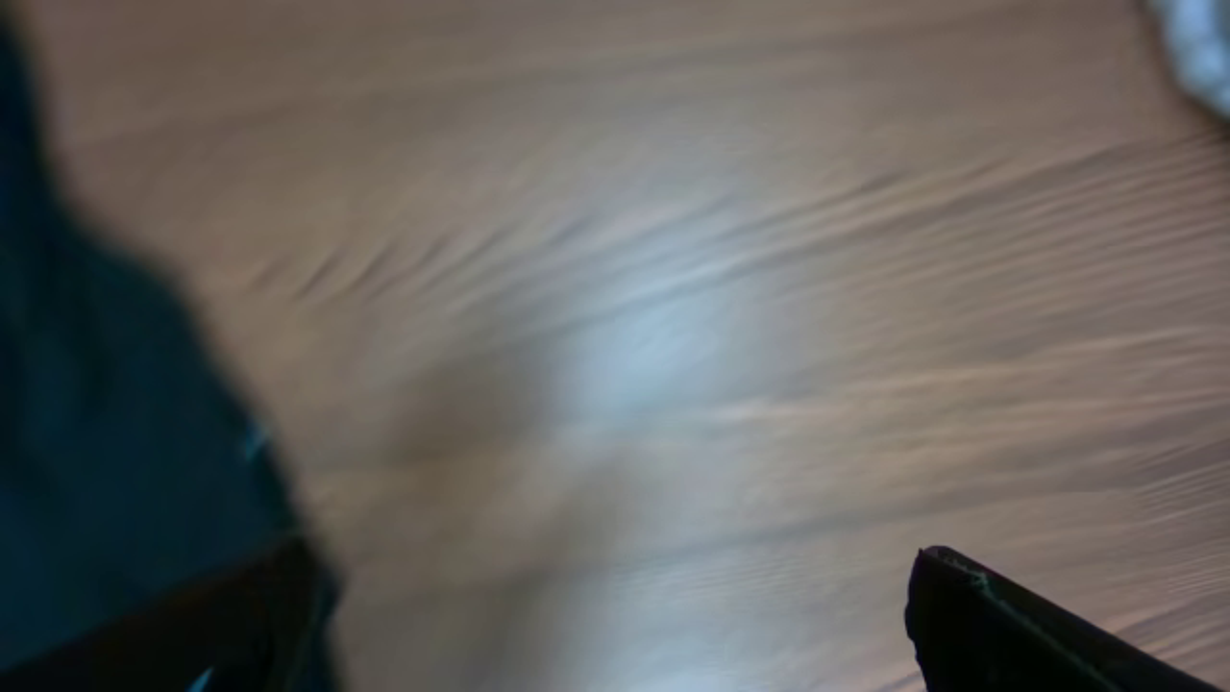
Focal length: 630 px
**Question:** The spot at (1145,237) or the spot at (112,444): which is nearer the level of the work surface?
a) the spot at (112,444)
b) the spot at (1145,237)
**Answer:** b) the spot at (1145,237)

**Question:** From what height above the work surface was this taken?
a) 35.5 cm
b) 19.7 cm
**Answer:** a) 35.5 cm

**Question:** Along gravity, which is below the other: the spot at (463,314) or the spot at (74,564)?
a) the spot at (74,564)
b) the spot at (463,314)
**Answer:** b) the spot at (463,314)

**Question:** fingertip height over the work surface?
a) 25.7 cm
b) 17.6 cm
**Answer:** a) 25.7 cm

